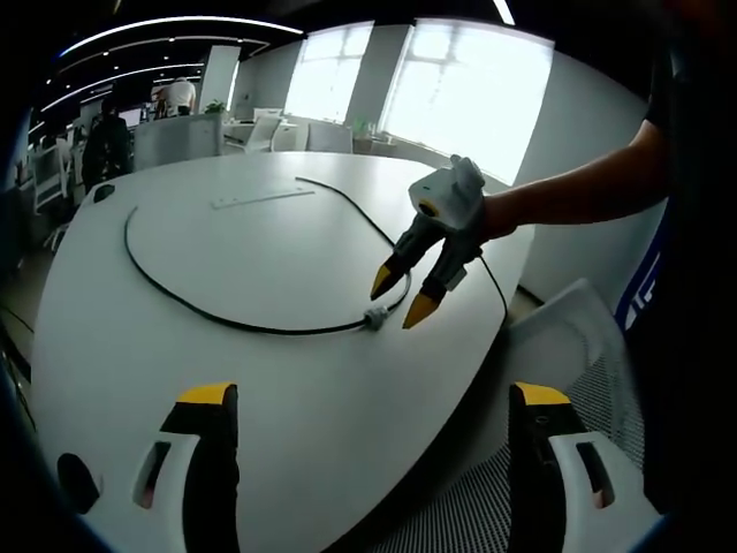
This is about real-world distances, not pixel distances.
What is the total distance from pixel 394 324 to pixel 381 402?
4.64 inches

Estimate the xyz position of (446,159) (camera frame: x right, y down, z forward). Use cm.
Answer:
(78.9, -129.1, 231.7)

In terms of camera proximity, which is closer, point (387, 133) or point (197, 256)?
point (197, 256)

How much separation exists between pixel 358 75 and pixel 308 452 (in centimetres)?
397.3

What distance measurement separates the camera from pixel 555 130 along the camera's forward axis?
1.442 meters

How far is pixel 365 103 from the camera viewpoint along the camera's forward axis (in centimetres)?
274.9

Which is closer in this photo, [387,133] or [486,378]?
[486,378]

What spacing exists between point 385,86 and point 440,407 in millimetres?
3496

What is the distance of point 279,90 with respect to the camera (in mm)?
3816

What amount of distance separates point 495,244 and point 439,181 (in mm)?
597

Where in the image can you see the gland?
(374, 317)

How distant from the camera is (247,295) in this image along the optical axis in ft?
0.941

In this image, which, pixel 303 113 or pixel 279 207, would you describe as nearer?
pixel 279 207

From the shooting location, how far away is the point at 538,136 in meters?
1.587

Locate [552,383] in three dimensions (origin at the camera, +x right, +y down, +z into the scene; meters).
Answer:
(0.220, 0.127, 0.220)

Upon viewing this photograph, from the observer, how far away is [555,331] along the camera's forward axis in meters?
0.284

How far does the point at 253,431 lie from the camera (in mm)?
163

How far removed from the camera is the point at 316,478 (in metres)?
0.146
